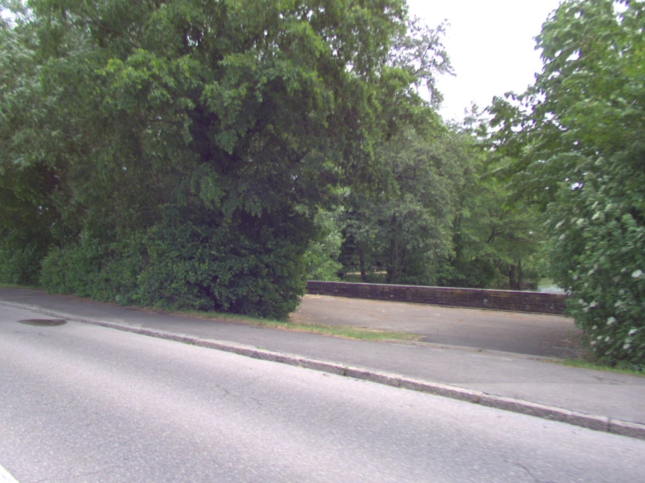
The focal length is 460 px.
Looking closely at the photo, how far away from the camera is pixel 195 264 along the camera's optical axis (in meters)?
11.3

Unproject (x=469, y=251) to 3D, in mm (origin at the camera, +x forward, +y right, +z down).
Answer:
(40887, 12481, 814)

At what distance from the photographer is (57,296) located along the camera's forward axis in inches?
601

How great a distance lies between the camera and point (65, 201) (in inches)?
583

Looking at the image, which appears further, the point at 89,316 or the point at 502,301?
the point at 502,301

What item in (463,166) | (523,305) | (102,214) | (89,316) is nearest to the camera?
(89,316)

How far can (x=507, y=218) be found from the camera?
41371 millimetres

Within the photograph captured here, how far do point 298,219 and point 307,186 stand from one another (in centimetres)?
214

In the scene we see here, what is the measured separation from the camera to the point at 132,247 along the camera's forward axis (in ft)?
44.5

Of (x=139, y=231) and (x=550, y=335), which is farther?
(x=139, y=231)

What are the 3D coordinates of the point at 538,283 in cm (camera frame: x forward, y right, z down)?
(5507, 2449, 472)

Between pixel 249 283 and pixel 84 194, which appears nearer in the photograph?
pixel 249 283

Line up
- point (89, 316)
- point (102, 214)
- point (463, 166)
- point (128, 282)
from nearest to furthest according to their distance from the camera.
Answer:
point (89, 316)
point (128, 282)
point (102, 214)
point (463, 166)

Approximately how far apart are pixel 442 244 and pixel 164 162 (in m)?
21.4

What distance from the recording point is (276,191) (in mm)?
12041

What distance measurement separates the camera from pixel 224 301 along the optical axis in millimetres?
11907

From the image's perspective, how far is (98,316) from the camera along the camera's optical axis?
10.6 m

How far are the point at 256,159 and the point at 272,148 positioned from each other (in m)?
1.61

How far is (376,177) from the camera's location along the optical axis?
12.5 meters

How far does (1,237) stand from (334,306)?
18.5m

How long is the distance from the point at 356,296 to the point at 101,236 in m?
10.7

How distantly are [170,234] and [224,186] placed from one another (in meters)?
2.48

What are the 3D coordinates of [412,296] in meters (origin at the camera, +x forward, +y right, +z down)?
(18.97, 3.56, 2.17)
